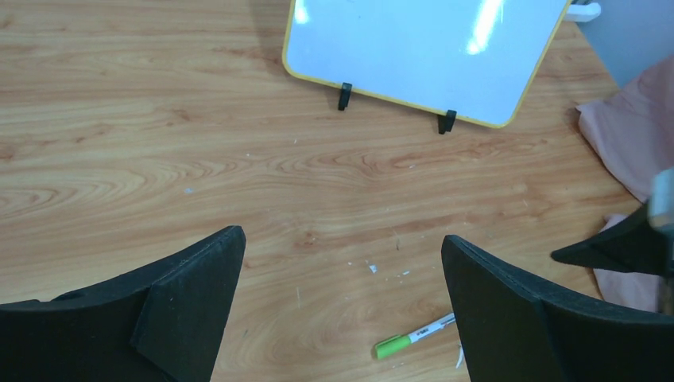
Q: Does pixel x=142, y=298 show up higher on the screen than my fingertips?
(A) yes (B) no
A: B
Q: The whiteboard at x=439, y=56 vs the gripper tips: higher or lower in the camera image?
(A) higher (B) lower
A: A
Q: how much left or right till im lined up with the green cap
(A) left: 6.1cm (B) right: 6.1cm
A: B
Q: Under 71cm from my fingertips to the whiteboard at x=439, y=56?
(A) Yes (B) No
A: A
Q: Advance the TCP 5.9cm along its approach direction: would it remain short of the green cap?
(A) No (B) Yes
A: A
